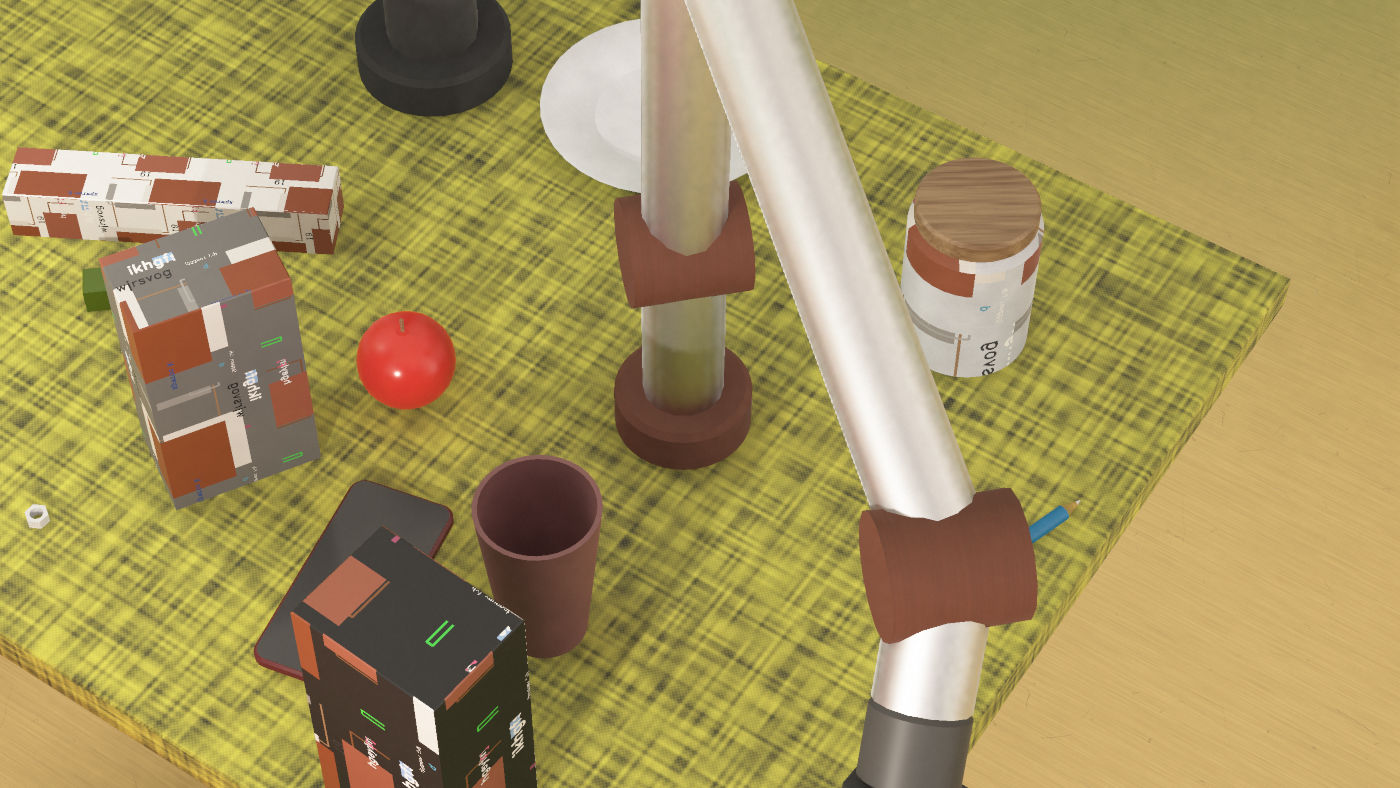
- Give me the direct distance from the jar seen at (972,264) to the nut seen at (34,512). Measure in feet. Roughly is fine.
- roughly 2 ft
- Give me the direct distance from the box seen at (213,356) to the point at (694,343). Measure in feet. Roughly is fine.
- roughly 1 ft
- Give me the direct distance from the point at (151,332) to the point at (485,340). Measure in feet. Roughly is fine.
- roughly 1 ft
- Give me the direct distance from the point at (158,123) to the point at (274,427). Measure in feet. Roughly is fine.
- roughly 1 ft
- Give the depth of the jar seen at (972,264) relative to the camera. Measure in feet. Roughly is fine.
- roughly 5 ft
- From the camera's point of view, is the point at (158,123) or the box seen at (213,356) farther away?
- the point at (158,123)
